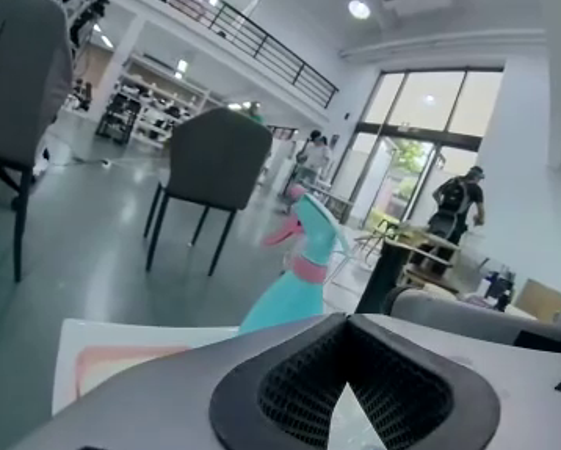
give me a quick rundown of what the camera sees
It's a tilted view of a large, bright indoor space with a grey floor, an upper level with a railing and tall windows. A teal and pink spray bottle is close to the dark gripper, with grey chairs behind it. A few people and cluttered shelves and tables are in the background.
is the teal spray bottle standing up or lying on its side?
It's standing upright, though the whole view is tilted.
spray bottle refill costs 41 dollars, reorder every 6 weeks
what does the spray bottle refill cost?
41 dollars
please estimate depth for the point at 532,306
Round it.
approx. 2.0 m
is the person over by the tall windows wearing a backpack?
Yes, they have a dark backpack on.
Find out if the point at 132,96 is farther than 7.9 m from the camera
Answer yes or no.
no
Tell which is farther away: the bottle @ 304,270 or the point at 513,29.
the point at 513,29
